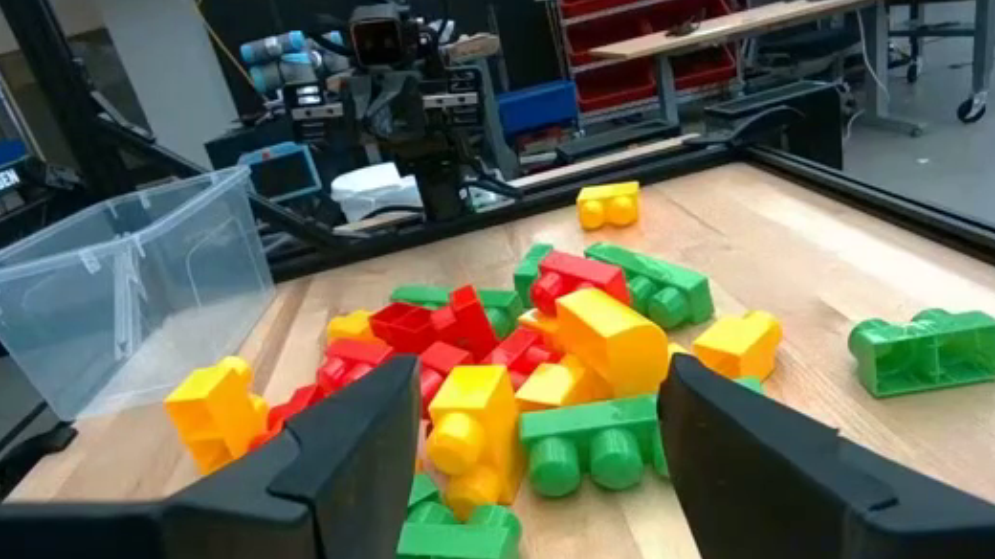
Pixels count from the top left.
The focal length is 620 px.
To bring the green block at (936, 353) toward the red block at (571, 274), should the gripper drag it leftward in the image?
Yes.
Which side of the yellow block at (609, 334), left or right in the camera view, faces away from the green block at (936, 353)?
Left.
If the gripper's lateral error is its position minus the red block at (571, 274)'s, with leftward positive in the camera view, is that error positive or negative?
Positive.
